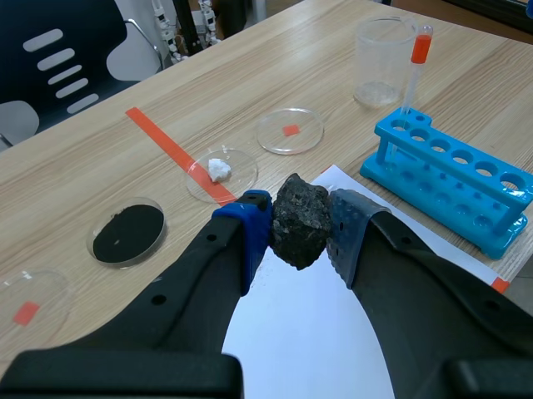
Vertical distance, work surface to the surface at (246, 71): 0.00m
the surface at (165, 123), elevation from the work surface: 0.00m
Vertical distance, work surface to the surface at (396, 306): 0.20m
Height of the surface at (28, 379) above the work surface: 0.25m
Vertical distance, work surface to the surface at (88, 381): 0.25m
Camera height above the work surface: 0.30m
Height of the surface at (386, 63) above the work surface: 0.07m
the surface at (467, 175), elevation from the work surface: 0.07m
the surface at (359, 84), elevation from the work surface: 0.03m
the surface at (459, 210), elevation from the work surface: 0.02m
